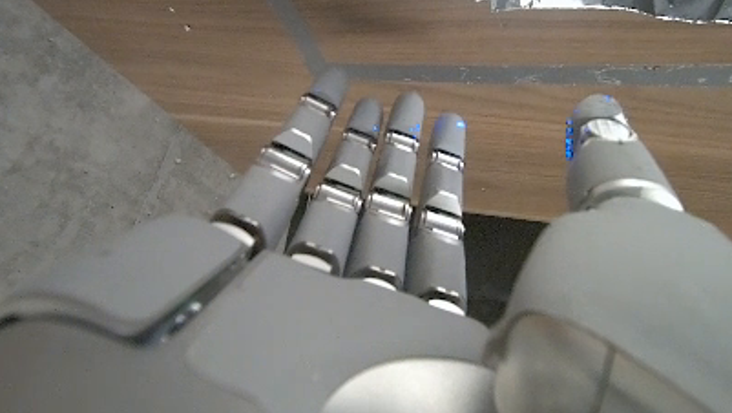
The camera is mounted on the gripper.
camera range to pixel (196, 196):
0.52 m
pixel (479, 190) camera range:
0.44 m
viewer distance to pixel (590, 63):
0.24 m
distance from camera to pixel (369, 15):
0.25 m
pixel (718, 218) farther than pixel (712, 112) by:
0.12 m
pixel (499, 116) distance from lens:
0.31 m
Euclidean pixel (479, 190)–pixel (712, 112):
0.22 m
